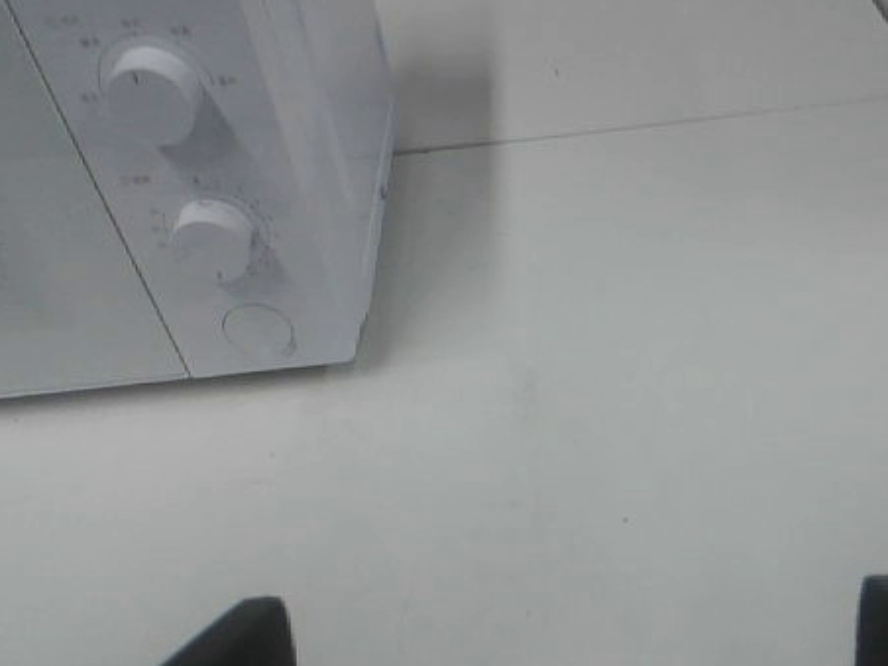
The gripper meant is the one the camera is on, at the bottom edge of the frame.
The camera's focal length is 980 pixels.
My camera shows the round button at (154, 91); should I move up or down in this frame to point straight at it? -> up
how far ahead along the gripper direction is the round button at (154, 91)
I need it in cm. -> 32.5 cm
Work out how far left or right the round button at (154, 91) is from the claw. I need it in cm. -> left: 15.8 cm
